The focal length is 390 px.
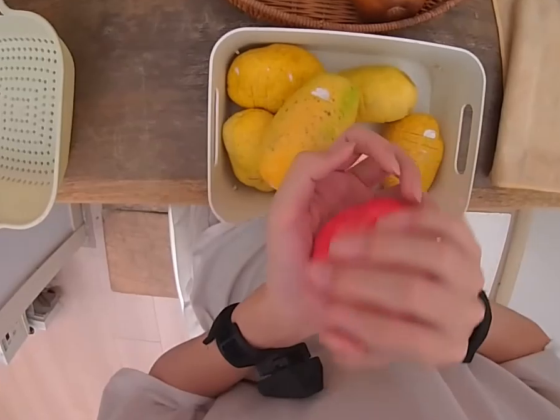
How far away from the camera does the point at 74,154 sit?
392 mm

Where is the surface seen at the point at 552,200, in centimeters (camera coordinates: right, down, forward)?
(39.5, -1.2, 45.9)

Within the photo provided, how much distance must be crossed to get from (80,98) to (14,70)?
0.363 feet

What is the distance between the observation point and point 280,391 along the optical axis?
29.5 centimetres

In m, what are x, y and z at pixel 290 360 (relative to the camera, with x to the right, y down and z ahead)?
(0.006, 0.113, 0.276)

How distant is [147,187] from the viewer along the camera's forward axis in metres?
0.417

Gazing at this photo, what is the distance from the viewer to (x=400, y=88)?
1.068ft

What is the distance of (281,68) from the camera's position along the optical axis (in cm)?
32.0

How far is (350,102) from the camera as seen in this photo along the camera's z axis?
30.0 cm

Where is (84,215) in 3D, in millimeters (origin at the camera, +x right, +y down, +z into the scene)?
(-697, 23, 1249)

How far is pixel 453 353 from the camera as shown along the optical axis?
0.187 m

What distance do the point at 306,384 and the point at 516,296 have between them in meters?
1.428

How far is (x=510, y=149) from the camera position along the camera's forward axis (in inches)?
15.97

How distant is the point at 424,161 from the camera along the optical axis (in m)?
0.363

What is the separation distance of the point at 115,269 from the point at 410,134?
1100mm
